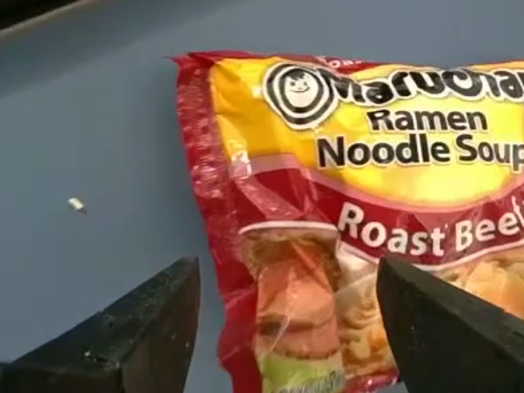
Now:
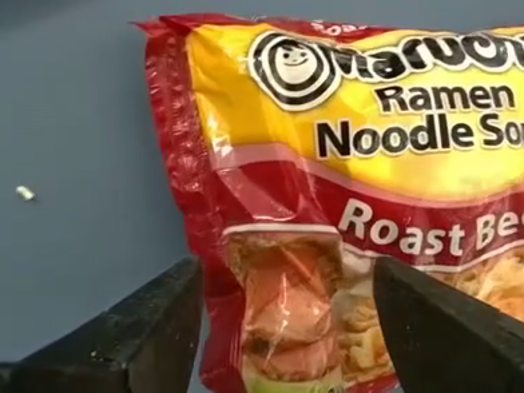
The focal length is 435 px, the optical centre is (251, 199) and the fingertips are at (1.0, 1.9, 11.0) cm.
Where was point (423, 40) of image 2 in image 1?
[409, 73]
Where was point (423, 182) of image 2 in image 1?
[408, 190]
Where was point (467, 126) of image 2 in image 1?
[444, 144]
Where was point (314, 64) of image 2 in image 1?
[316, 91]
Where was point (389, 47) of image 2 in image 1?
[380, 78]
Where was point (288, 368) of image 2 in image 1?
[296, 346]
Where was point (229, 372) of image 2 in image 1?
[243, 353]
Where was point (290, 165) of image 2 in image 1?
[297, 172]
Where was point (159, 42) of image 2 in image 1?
[188, 73]
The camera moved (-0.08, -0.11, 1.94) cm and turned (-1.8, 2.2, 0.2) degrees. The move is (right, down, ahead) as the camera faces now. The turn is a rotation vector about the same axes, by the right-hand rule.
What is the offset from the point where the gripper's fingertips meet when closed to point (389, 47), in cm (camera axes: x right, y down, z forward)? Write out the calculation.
Same point in image 1: (380, 78)
Lens distortion: small
Corrected for the turn = (380, 78) rotated by (1.8, -2.2, -0.2) degrees = (363, 64)
Disparity in x = 363 - 389 = -26 px
Pixels from centre = 363 - 251 = 112 px
Depth = (focal length × move right - pixels from centre × move ahead) / disparity = (435 × (-0.08) - 112 × 1.94) / (-26) = (-34.8 - 217.28) / (-26) = -252.08 / (-26) = 9.7 cm
Right of the camera = (x - centre x) × depth / focal length = (389 - 251) × 9.7 / 435 = 3.1 cm
Down from the camera = (y - centre y) × depth / focal length = (47 - 199) × 9.7 / 435 = -3.4 cm
From the fingertips = (right, down, depth) - fingertips = (3.1, -3.4, 9.7) - (1.0, 1.9, 11.0) = (2.1, -5.3, -1.3) cm
Would the fingertips close on that exact spot? no
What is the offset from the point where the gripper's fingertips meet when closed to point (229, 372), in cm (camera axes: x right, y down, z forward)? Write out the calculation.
Same point in image 1: (243, 353)
Lens distortion: small
Corrected for the turn = (243, 353) rotated by (1.8, -2.2, -0.2) degrees = (227, 338)
Disparity in y = 338 - 372 = -34 px
Pixels from centre = 338 - 199 = 139 px
Depth = (focal length × move down - pixels from centre × move ahead) / disparity = (435 × (-0.11) - 139 × 1.94) / (-34) = (-47.85 - 269.66) / (-34) = -317.51 / (-34) = 9.3 cm
Right of the camera = (x - centre x) × depth / focal length = (229 - 251) × 9.3 / 435 = -0.5 cm
Down from the camera = (y - centre y) × depth / focal length = (372 - 199) × 9.3 / 435 = 3.7 cm
From the fingertips = (right, down, depth) - fingertips = (-0.5, 3.7, 9.3) - (1.0, 1.9, 11.0) = (-1.5, 1.8, -1.7) cm
Would the fingertips close on that exact spot? maybe
